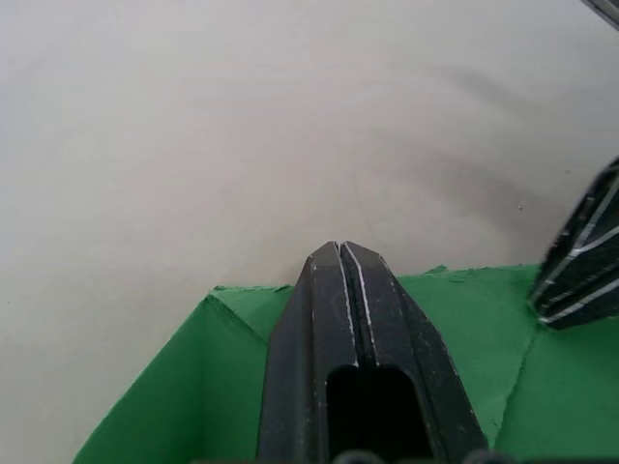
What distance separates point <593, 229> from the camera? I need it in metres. ~0.083 m
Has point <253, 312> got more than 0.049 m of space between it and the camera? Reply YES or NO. YES
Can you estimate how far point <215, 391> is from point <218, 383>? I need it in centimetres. ~0.2 cm
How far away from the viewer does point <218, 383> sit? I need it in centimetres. ~8.7 cm
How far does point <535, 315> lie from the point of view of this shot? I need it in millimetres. ~96 mm
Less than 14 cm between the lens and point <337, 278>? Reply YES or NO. YES
